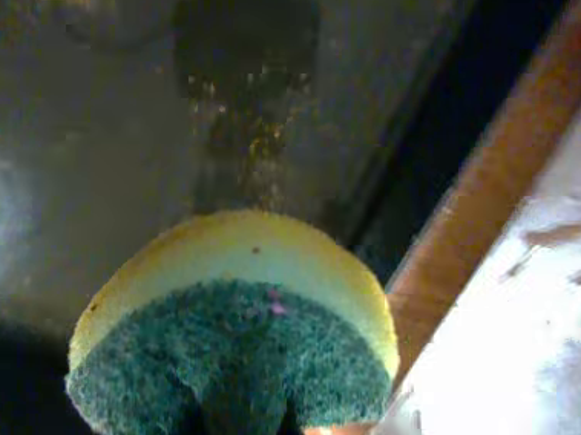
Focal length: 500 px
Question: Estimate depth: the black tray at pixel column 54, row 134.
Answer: Roughly 0.185 m from the viewpoint.

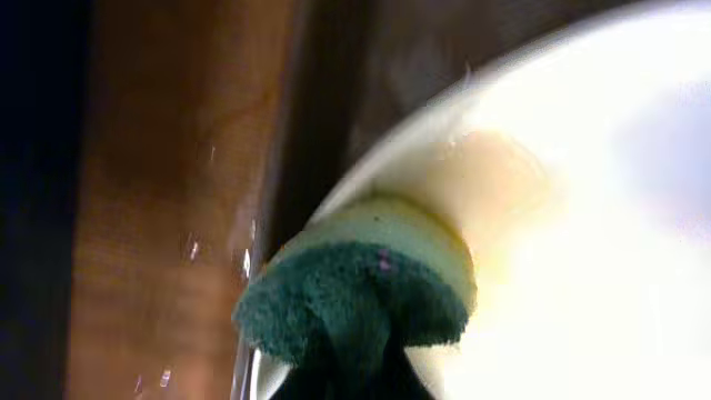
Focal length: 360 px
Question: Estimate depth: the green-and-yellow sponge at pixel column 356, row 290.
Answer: Roughly 0.074 m from the viewpoint.

